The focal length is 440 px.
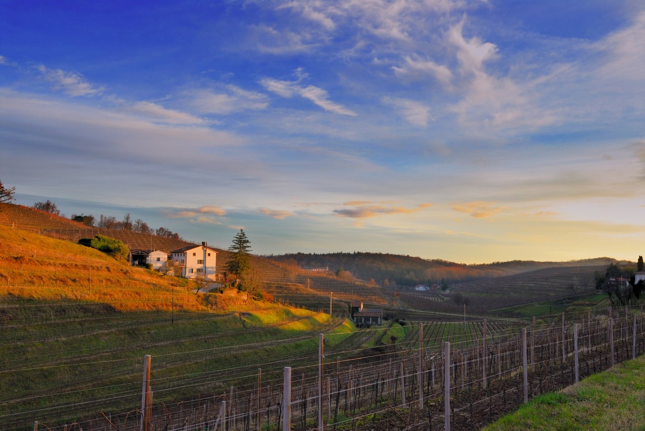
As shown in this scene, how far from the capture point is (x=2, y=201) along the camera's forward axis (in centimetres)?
7238

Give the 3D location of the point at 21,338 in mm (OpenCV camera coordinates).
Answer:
(-20116, 8270, 29484)

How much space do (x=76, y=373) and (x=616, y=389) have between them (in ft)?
93.4

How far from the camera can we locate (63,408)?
23094 millimetres

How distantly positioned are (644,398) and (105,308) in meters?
38.9

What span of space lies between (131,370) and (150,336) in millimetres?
6344

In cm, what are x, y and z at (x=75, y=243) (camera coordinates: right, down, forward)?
(-3253, 376, 5809)

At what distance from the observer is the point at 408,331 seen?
6175 cm

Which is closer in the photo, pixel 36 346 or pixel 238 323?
pixel 36 346

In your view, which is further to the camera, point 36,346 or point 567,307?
point 567,307

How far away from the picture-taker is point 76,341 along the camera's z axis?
31.2 meters

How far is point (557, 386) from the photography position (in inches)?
518

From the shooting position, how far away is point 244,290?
62.0m

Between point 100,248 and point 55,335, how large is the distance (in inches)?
1310

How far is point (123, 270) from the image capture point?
5078 cm

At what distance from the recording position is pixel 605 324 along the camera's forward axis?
26969 millimetres

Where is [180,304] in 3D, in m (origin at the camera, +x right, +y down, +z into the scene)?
(-14.65, 9.19, 45.41)

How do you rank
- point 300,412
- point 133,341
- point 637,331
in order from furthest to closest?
point 133,341 → point 637,331 → point 300,412

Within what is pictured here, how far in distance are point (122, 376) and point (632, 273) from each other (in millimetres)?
85622

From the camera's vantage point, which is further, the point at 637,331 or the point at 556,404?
the point at 637,331

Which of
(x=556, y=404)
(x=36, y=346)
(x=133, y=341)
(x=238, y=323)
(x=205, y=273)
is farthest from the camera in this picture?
(x=205, y=273)

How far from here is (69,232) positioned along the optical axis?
79875mm

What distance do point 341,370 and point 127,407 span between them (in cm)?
1380
